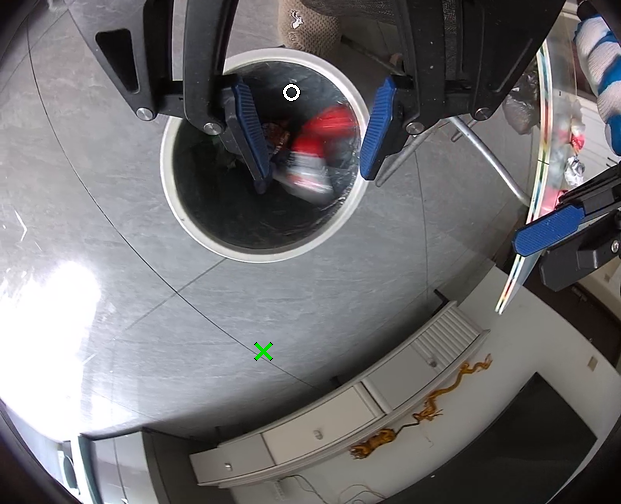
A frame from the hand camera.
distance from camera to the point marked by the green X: 0.79 metres
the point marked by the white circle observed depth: 0.29 metres
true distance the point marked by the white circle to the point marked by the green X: 0.82 metres
